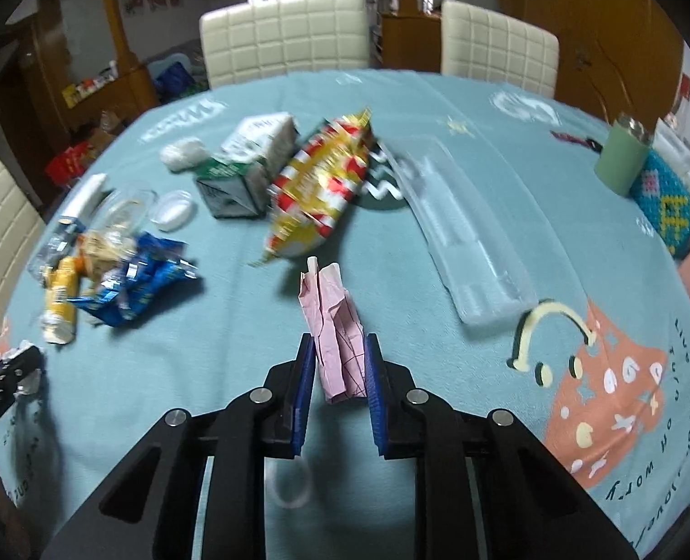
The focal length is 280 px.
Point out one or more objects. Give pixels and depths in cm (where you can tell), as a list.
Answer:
- cup (622, 159)
- folded paper (336, 331): 12.2 cm
- snack bag (322, 191): 19.3 cm
- tray (468, 241): 17.7 cm

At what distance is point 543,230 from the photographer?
0.185 meters

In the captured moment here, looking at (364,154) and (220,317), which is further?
(364,154)

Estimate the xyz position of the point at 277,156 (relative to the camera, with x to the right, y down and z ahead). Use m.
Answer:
(-0.053, -0.098, 0.203)

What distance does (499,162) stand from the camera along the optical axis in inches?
9.48

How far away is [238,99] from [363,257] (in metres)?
0.402

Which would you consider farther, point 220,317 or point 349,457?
point 220,317

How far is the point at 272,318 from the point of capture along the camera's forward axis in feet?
0.498

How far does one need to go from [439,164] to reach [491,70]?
2.027 ft

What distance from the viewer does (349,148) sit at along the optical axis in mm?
222

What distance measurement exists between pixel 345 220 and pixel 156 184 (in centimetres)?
21.9

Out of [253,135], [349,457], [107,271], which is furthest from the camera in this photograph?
[253,135]

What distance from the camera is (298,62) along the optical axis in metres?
0.501

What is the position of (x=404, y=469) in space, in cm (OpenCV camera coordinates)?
(2.7, 8.7, 10.5)

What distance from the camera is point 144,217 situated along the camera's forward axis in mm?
212

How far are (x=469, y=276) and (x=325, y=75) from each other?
1.546 feet

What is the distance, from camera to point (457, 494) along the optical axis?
0.135ft

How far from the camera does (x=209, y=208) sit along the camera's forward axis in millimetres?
192
